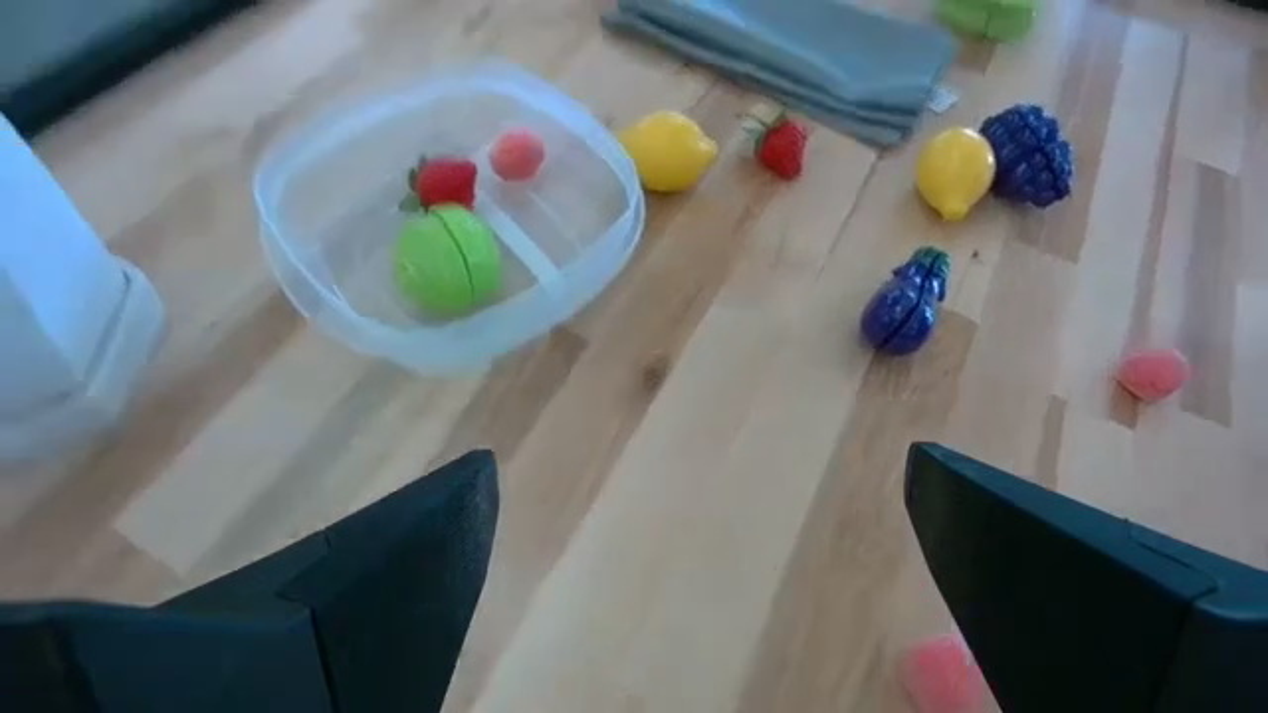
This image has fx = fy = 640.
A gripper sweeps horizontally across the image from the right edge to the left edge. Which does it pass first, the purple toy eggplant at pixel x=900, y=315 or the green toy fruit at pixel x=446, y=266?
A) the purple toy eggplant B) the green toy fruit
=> A
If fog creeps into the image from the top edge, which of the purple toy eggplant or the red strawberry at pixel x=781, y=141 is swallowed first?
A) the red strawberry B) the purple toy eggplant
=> A
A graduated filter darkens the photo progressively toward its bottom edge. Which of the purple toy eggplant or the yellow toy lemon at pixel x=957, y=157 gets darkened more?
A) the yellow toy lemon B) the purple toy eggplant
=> B
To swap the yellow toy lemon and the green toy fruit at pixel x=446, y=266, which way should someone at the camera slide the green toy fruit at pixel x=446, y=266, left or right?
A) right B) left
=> A
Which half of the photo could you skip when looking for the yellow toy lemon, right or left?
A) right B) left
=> B
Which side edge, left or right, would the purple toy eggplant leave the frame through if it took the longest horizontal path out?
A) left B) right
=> A
